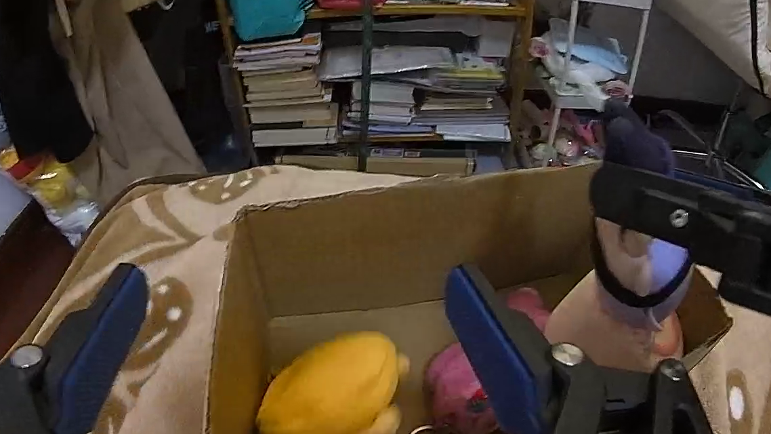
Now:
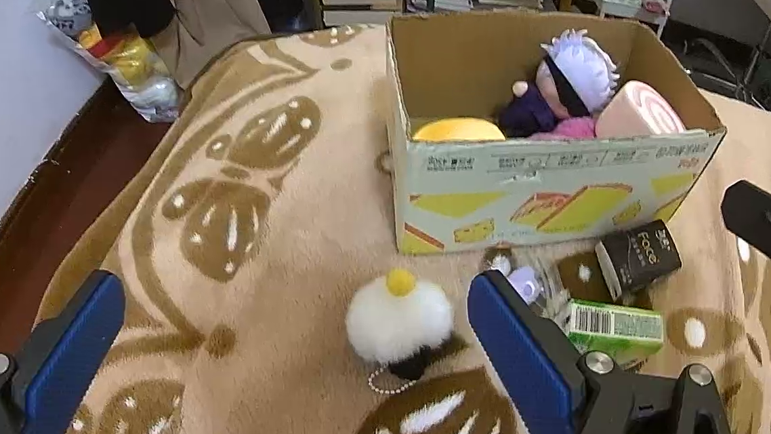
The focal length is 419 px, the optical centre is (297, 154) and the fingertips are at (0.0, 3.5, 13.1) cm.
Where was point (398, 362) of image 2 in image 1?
out of view
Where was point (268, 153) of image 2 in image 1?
[131, 350]
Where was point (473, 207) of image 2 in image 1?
out of view
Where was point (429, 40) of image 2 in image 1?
[305, 228]
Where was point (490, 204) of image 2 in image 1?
out of view
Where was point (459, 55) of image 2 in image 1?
[352, 242]
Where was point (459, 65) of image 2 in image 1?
[353, 254]
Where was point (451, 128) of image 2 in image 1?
[318, 377]
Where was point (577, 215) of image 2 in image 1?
out of view
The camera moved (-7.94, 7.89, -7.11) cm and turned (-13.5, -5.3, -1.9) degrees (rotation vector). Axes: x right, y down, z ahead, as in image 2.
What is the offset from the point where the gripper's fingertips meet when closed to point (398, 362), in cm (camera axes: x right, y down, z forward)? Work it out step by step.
Match in image 1: out of view, so can't triangulate
Depth ≈ 21.7 cm
Right of the camera ≈ 5.9 cm
Down from the camera ≈ 12.1 cm
From the fingertips = (right, down, depth) - fingertips = (5.9, 12.1, 21.7) - (0.0, 3.5, 13.1) = (5.9, 8.6, 8.6) cm
If I closed now, would that point be between the fingertips? no
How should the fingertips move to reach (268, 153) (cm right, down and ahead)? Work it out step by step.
Match in image 1: (131, 350)
Lens distortion: too large to triangulate
Depth ≈ 38.6 cm
Right of the camera = (x - centre x) · depth / focal length = (268 - 297) · 38.6 / 419 = -2.7 cm
Down from the camera = (y - centre y) · depth / focal length = (153 - 154) · 38.6 / 419 = -0.1 cm
From the fingertips = (right, down, depth) - fingertips = (-2.7, -0.1, 38.6) - (0.0, 3.5, 13.1) = (-2.7, -3.6, 25.5) cm
If I closed now, would that point be between the fingertips? no
